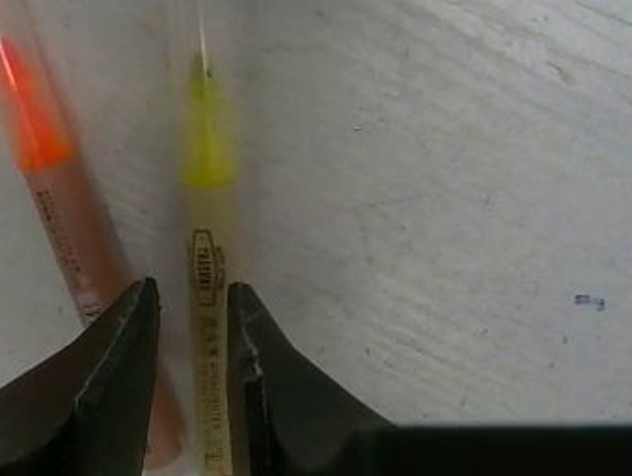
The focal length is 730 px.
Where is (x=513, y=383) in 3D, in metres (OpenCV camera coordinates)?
(0.045, 0.033, 0.175)

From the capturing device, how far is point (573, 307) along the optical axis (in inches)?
6.67

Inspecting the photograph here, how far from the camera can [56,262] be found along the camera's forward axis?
155 millimetres

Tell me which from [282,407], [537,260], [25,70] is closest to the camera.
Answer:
[282,407]

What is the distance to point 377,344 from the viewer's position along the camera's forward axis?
171 mm

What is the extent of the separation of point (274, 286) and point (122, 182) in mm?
41

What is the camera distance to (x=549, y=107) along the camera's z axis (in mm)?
154

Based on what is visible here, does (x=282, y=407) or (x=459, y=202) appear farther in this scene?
(x=459, y=202)

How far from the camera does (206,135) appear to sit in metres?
0.151

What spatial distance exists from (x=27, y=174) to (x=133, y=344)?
0.161 ft

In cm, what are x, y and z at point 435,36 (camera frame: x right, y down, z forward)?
(2.3, -4.0, 14.9)

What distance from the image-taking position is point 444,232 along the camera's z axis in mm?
162

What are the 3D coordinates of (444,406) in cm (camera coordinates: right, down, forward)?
(2.9, 3.9, 17.7)

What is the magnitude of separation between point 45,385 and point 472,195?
101 millimetres

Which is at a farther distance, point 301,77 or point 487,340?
point 487,340

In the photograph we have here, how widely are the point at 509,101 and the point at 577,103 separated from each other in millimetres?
13

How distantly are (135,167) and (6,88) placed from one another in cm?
3.1

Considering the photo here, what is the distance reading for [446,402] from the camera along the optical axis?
17.6 cm

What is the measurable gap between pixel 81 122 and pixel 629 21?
0.368 feet

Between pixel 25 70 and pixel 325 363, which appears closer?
pixel 25 70

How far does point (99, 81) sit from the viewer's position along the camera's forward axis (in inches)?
5.84

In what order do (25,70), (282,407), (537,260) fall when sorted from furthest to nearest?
(537,260), (25,70), (282,407)

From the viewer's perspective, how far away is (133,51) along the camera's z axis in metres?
0.147
